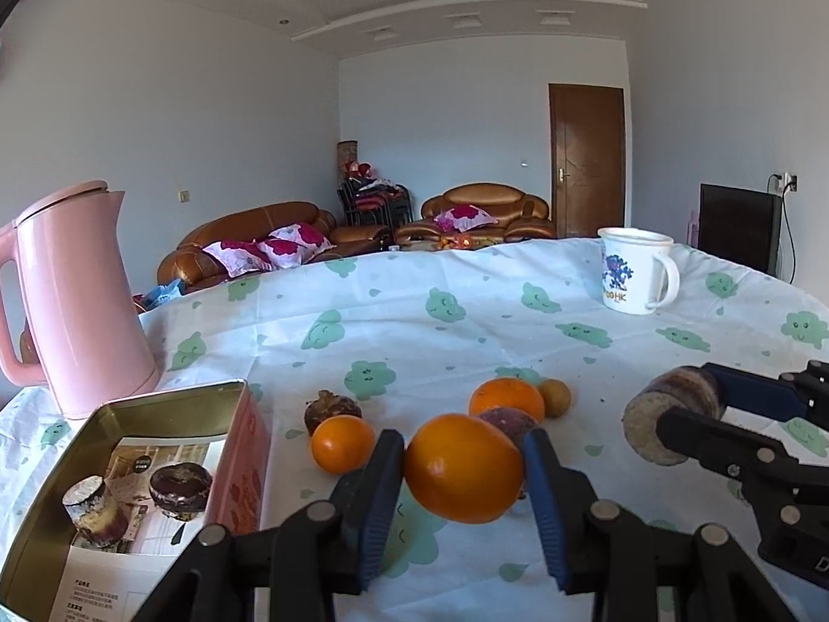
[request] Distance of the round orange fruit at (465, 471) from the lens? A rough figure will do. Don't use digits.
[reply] four inches
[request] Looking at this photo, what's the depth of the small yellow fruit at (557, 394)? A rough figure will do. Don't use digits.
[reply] ten inches
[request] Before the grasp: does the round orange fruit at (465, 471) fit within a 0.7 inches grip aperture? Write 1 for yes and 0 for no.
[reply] 0
